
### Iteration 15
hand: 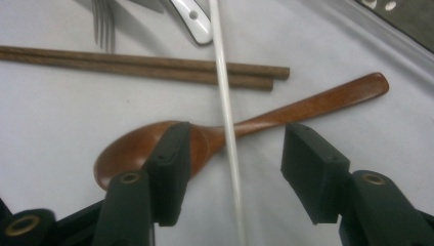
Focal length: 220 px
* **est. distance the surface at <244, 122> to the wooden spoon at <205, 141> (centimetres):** 2.7
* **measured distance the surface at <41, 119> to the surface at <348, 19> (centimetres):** 22.9

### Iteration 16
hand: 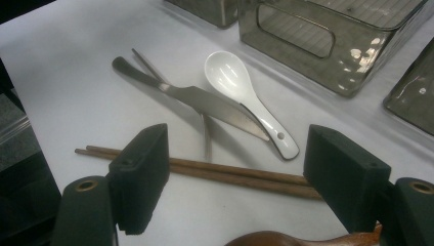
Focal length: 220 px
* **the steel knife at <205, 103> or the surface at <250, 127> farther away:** steel knife at <205, 103>
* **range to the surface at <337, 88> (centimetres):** 21.1
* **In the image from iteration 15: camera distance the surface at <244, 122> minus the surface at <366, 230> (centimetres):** 8.3

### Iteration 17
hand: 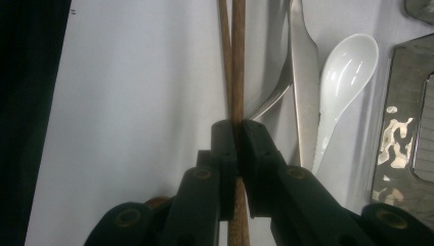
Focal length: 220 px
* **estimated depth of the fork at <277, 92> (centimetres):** 16.6
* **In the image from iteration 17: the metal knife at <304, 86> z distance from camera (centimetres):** 14.4
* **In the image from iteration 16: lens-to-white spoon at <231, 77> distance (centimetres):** 23.2

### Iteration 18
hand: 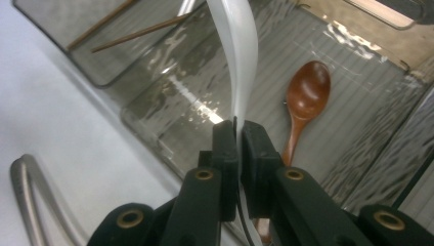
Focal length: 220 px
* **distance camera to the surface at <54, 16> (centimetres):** 29.0
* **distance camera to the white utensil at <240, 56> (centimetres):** 8.4
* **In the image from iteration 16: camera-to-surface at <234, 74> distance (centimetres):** 23.3

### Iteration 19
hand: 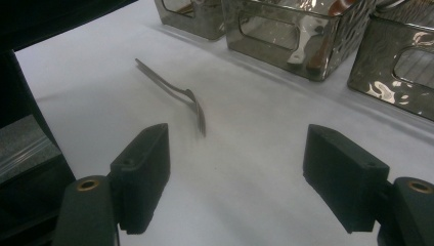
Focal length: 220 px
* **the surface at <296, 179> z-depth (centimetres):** 18.3
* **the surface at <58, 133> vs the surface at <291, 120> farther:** surface at <58, 133>
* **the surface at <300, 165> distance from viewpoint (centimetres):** 19.1
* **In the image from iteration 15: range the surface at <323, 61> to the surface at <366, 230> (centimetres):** 12.6
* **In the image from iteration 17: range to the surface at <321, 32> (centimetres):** 18.0
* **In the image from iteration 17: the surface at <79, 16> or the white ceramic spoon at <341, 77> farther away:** white ceramic spoon at <341, 77>
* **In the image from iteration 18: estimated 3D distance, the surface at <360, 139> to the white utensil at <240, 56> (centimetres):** 19.4
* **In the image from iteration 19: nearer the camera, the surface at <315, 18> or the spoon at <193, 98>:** surface at <315, 18>
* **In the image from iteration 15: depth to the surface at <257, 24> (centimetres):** 16.2
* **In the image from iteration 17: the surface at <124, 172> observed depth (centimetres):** 14.2
